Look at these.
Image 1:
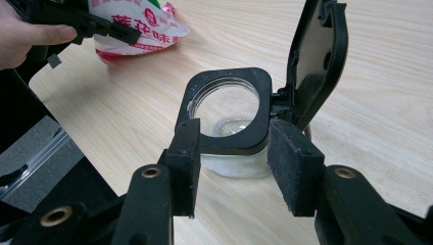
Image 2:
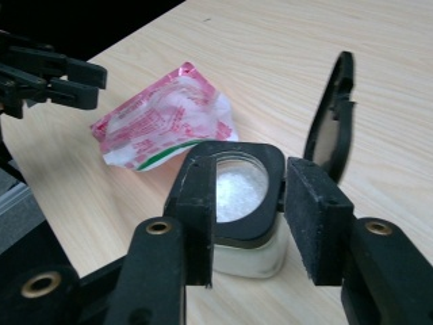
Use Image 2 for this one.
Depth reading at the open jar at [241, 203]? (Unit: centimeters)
19 cm.
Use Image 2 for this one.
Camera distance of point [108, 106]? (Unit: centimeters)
43 cm.
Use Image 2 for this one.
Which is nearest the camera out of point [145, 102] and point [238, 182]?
Point [238, 182].
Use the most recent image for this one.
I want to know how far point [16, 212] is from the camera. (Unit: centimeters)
121 cm.
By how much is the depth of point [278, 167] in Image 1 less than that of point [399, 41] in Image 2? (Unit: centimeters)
28 cm.
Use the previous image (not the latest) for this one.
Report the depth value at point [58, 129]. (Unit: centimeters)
127 cm.
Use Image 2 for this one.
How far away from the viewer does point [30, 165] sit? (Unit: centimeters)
39 cm.
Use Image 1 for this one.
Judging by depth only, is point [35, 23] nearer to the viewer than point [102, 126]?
Yes.
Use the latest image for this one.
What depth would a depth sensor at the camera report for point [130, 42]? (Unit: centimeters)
54 cm.
